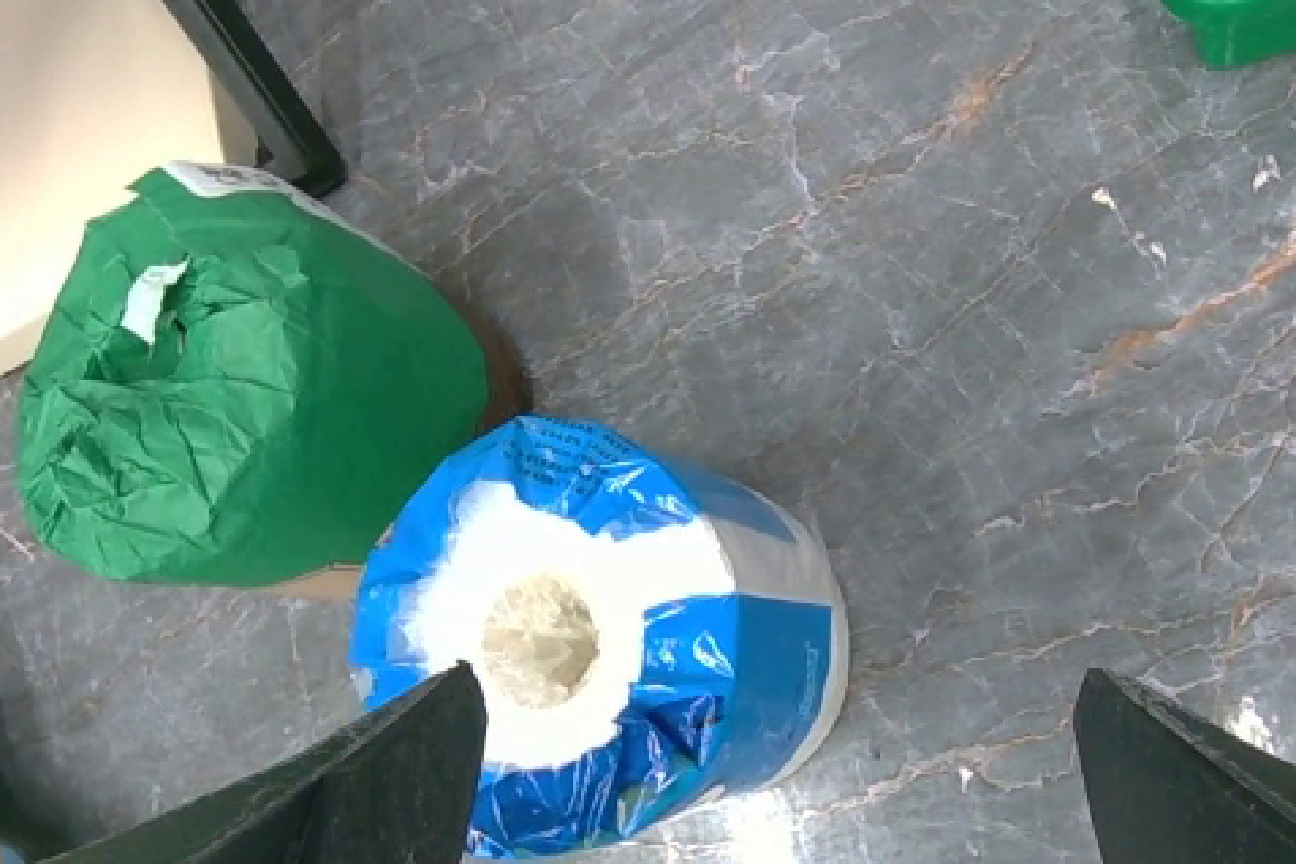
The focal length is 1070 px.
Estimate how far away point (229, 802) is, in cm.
9.6
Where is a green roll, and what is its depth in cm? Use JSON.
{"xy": [248, 379], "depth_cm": 28.3}
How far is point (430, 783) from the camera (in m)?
0.128
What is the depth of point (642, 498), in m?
0.258
